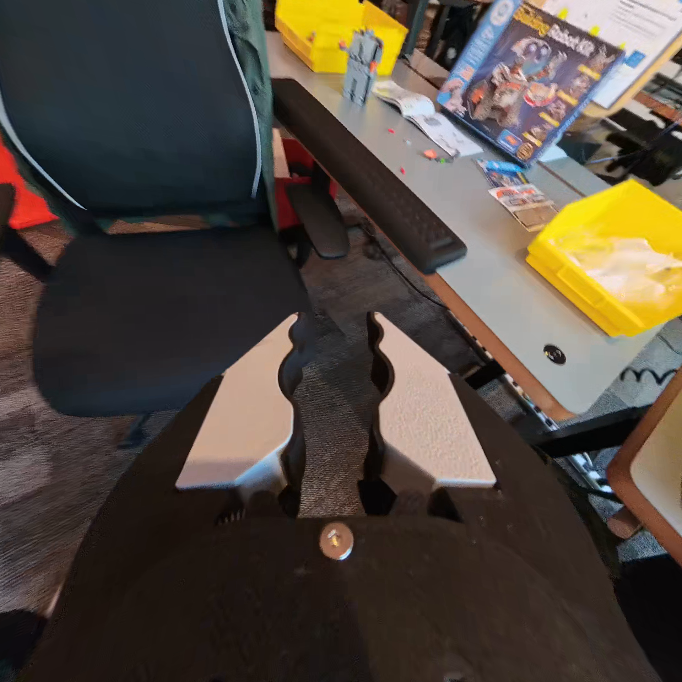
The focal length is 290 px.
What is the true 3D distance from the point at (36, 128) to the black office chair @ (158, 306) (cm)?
32.4
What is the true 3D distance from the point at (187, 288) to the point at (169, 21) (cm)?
43.5
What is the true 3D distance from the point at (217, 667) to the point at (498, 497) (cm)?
5.5
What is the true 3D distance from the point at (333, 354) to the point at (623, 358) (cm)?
84.8
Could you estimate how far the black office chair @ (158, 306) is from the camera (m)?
0.584
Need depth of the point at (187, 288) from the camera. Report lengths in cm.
61.8
